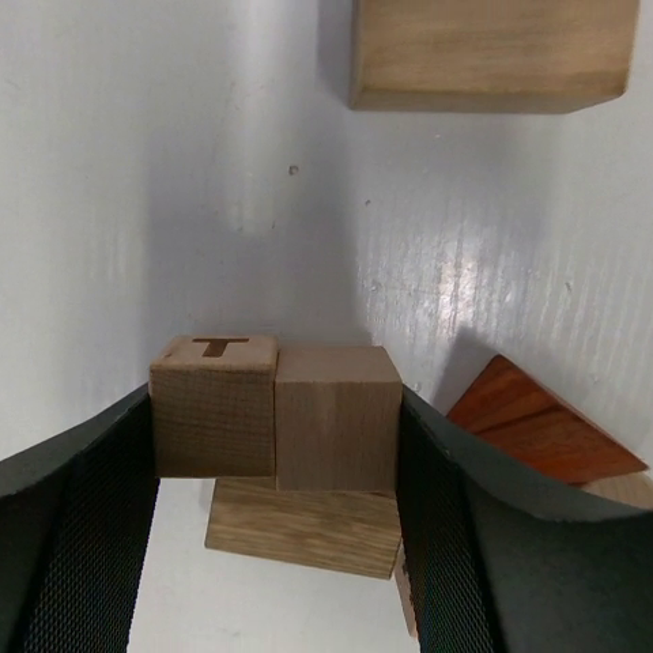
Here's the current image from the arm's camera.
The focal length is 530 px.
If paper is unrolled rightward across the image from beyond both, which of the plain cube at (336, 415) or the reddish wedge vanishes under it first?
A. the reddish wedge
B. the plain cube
B.
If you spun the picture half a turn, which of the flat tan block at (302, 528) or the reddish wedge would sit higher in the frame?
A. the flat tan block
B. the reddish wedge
A.
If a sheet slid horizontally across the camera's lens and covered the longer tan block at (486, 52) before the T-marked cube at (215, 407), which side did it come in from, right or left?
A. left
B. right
B.
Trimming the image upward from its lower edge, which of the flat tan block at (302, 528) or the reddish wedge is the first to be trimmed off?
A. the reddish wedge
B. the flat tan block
B.
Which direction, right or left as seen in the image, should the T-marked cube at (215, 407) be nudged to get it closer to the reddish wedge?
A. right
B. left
A.
